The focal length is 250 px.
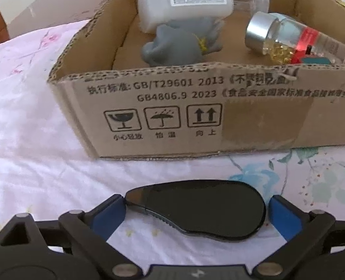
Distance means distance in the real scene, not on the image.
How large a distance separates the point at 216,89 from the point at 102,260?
0.097 m

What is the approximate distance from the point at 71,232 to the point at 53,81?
0.082 m

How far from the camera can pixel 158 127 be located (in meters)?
0.148

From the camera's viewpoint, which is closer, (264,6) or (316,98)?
(316,98)

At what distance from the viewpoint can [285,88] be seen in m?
0.121

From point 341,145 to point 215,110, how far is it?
12.2 cm

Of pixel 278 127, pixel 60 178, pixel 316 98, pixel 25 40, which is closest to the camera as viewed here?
pixel 316 98

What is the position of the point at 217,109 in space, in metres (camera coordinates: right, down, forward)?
(0.025, -0.017, 0.136)

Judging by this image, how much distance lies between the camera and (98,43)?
0.615 feet

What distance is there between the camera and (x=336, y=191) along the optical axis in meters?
0.147

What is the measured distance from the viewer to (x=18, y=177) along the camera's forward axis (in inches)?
6.73

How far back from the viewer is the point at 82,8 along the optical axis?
398 millimetres

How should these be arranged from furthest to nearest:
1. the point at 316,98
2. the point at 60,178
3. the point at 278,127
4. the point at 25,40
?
the point at 25,40 → the point at 60,178 → the point at 278,127 → the point at 316,98

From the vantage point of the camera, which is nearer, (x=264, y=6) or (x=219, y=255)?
(x=219, y=255)

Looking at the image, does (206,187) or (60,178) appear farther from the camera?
(60,178)

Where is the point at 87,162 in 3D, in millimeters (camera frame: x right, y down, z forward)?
(-65, 17, 177)

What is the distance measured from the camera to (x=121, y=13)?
0.244 meters

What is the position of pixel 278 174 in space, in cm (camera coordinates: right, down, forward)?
(7.5, 2.5, 16.1)

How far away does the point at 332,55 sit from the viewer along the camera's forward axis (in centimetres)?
15.8

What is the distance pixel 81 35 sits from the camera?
15.6 centimetres

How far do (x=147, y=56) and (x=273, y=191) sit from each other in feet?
0.419

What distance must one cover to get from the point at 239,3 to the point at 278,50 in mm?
130

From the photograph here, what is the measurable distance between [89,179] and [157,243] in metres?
0.068
